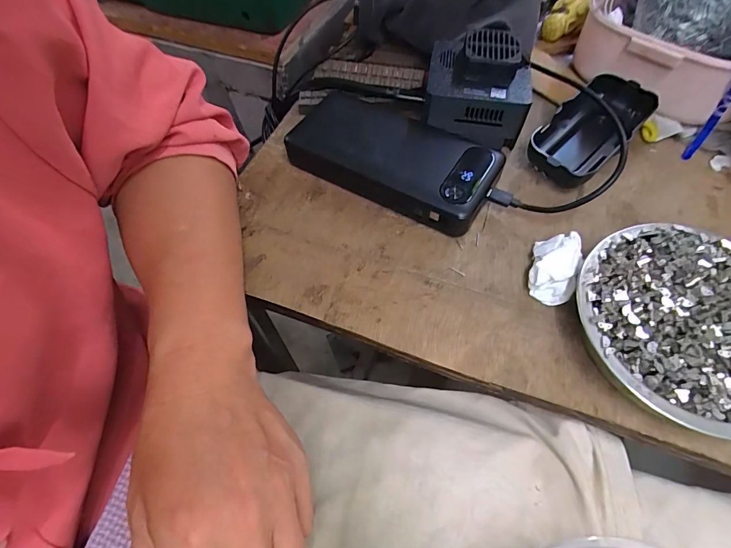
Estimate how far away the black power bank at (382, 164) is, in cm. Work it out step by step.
Opposite edges: (302, 119), (485, 200)
True size ≈ 14.8 cm
Size in pixels = √((485 - 302)² + (200 - 119)²) = 200 px
Focal length ≈ 400 px
Distance from the camera = focal length · true size / size in pixels = 400 · 14.8 / 200 = 29.6 cm
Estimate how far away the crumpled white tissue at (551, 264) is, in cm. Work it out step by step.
Opposite edges: (561, 233), (549, 306)
True size ≈ 4.6 cm
Size in pixels = √((561 - 549)² + (306 - 233)²) = 74 px
Distance from the camera = focal length · true size / size in pixels = 400 · 4.6 / 74 = 24.9 cm
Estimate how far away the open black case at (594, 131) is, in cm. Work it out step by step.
Opposite edges: (543, 172), (637, 83)
True size ≈ 9.7 cm
Size in pixels = √((637 - 543)² + (172 - 83)²) = 129 px
Distance from the camera = focal length · true size / size in pixels = 400 · 9.7 / 129 = 30.1 cm
